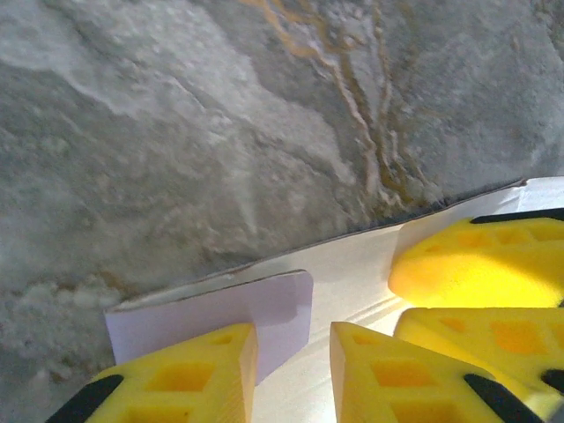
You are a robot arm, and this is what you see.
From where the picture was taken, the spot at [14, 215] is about 6.2 cm away.
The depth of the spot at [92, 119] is 6.4 cm.
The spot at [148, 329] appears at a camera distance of 8.3 cm.
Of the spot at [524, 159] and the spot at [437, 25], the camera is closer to the spot at [437, 25].
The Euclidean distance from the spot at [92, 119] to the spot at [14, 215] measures 2.2 cm.
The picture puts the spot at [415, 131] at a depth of 11.6 cm.
